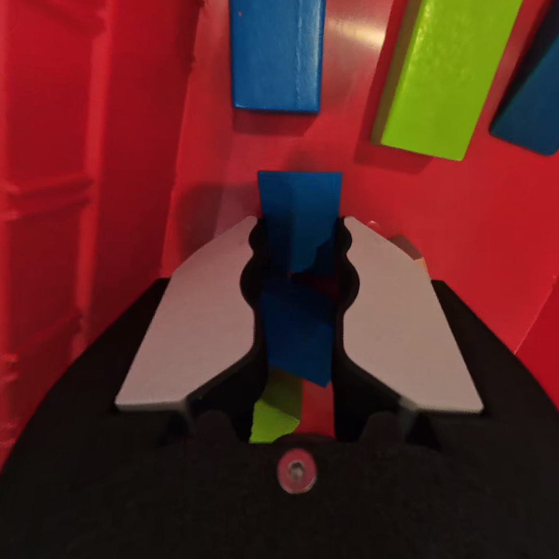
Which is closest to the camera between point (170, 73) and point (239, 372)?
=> point (239, 372)
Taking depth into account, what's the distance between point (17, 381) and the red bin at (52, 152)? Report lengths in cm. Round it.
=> 6 centimetres
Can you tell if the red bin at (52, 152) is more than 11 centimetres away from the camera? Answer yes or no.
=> no
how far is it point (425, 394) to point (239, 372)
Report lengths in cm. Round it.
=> 4 centimetres
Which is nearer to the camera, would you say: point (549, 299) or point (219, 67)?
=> point (219, 67)
